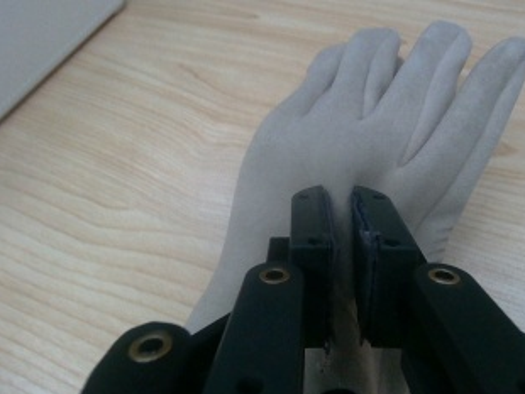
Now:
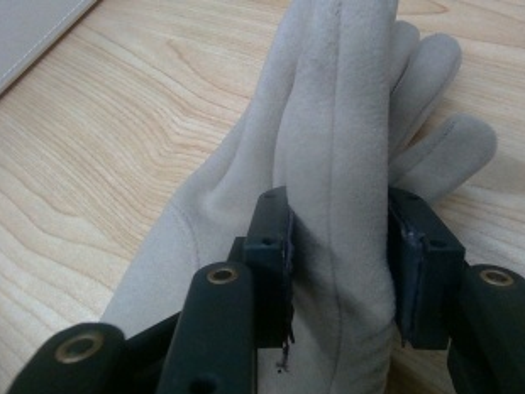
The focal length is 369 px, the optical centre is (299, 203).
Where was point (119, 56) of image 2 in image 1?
[133, 77]
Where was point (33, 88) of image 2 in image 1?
[43, 106]
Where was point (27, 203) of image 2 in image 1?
[71, 205]
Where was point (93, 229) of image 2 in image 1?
[152, 217]
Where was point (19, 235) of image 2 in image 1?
[71, 232]
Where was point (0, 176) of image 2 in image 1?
[31, 185]
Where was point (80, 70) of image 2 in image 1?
[93, 89]
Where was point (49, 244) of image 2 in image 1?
[108, 235]
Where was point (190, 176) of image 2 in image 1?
[236, 166]
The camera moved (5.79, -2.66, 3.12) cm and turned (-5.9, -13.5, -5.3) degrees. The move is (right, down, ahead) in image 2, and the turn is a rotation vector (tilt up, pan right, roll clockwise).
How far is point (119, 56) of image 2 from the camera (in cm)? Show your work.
Match in image 1: (133, 77)
Lens distortion: small
Corrected for the turn = (133, 77) rotated by (5.9, 13.5, 5.3) degrees = (238, 33)
Shift in x = 238 − 119 = 119 px
Pixels from centre = 238 − 299 = -61 px
Depth = (focal length × move right − pixels from centre × move ahead) ÷ shift = (369 × 5.79 − (-61) × 3.12) ÷ 119 = (2136.51 − (-190.32)) ÷ 119 = 2326.83 ÷ 119 = 19.6 cm
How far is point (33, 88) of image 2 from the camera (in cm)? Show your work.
Match in image 1: (43, 106)
Lens distortion: small
Corrected for the turn = (43, 106) rotated by (5.9, 13.5, 5.3) degrees = (160, 61)
Shift in x = 160 − 33 = 127 px
Pixels from centre = 160 − 299 = -139 px
Depth = (focal length × move right − pixels from centre × move ahead) ÷ shift = (369 × 5.79 − (-139) × 3.12) ÷ 127 = (2136.51 − (-433.68)) ÷ 127 = 2570.19 ÷ 127 = 20.2 cm
